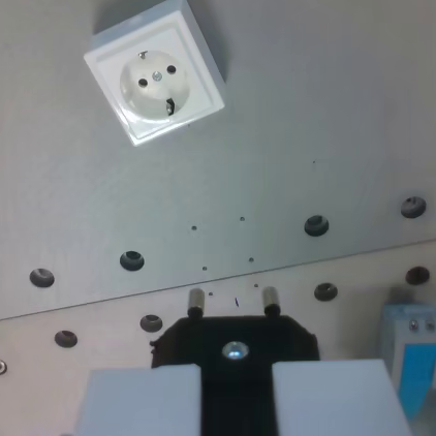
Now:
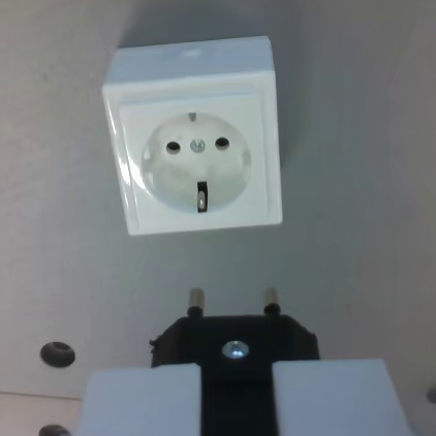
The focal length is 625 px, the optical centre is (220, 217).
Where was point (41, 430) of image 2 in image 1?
[141, 320]
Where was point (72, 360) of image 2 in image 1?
[143, 263]
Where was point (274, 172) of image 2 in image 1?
[204, 73]
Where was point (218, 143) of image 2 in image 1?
[169, 70]
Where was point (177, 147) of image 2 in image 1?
[145, 82]
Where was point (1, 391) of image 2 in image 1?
[104, 299]
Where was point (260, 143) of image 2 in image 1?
[188, 57]
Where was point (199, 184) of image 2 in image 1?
[167, 101]
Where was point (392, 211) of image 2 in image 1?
[315, 82]
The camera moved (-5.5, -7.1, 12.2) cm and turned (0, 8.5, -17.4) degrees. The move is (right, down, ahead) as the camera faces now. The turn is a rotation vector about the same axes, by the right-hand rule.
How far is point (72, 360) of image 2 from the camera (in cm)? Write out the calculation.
Same point in image 1: (143, 263)
Lens distortion: small
With the camera's turn undone = (143, 263) rotated by (0, -8.5, 17.4) degrees = (37, 224)
Parallax in y = 224 − 360 = -136 px
Pixels from centre = 224 − 217 = 7 px
Depth = (focal length × move down − pixels from centre × move ahead) ÷ parallax = (625 × (-7.1) − 7 × 12.2) ÷ (-136) = (-4437.5 − 85.4) ÷ (-136) = -4522.9 ÷ (-136) = 33.3 cm
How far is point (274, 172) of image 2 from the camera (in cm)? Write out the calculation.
Same point in image 1: (204, 73)
Lens distortion: small
With the camera's turn undone = (204, 73) rotated by (0, -8.5, 17.4) degrees = (156, 59)
Parallax in x = 156 − 274 = -118 px
Pixels from centre = 156 − 220 = -64 px
Depth = (focal length × move right − pixels from centre × move ahead) ÷ parallax = (625 × (-5.5) − (-64) × 12.2) ÷ (-118) = (-3437.5 − (-780.8)) ÷ (-118) = -2656.7 ÷ (-118) = 22.5 cm
